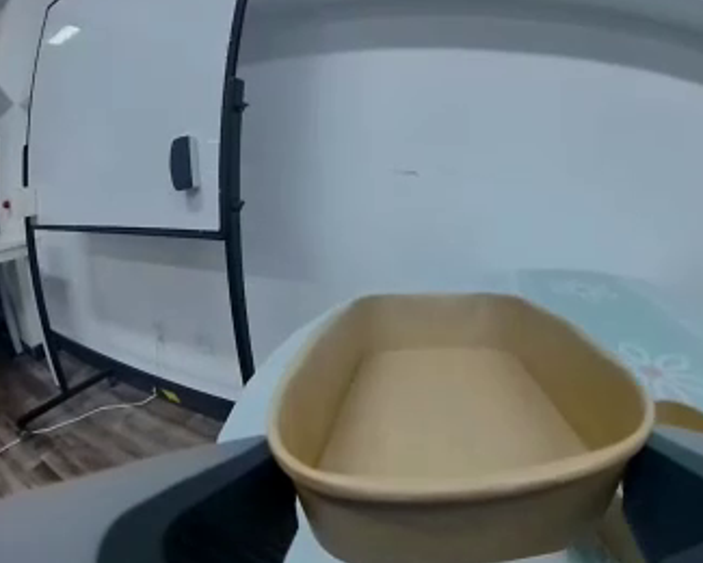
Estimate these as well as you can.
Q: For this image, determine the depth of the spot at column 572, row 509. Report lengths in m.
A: ~0.052 meters
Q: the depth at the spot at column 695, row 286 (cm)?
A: ~58.3 centimeters
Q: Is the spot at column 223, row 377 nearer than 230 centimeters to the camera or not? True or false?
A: true
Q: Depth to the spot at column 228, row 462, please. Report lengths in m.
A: ~0.069 meters
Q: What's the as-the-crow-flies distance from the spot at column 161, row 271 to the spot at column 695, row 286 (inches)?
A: ~74.6 inches
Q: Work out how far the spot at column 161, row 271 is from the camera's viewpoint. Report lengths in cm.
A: ~135.2 centimeters
